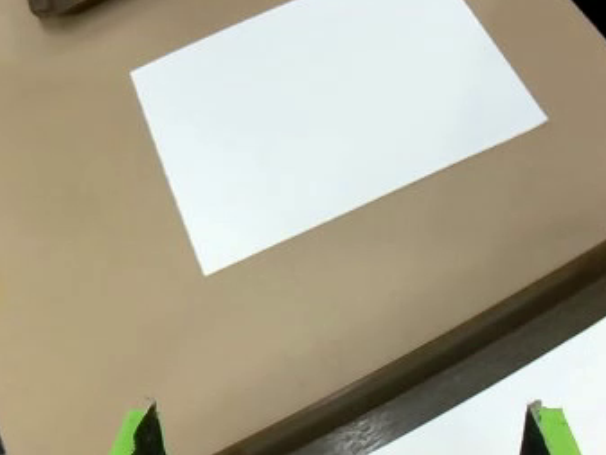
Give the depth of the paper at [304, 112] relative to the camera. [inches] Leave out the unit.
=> 20.5
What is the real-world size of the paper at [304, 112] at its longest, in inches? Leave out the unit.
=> 11.5
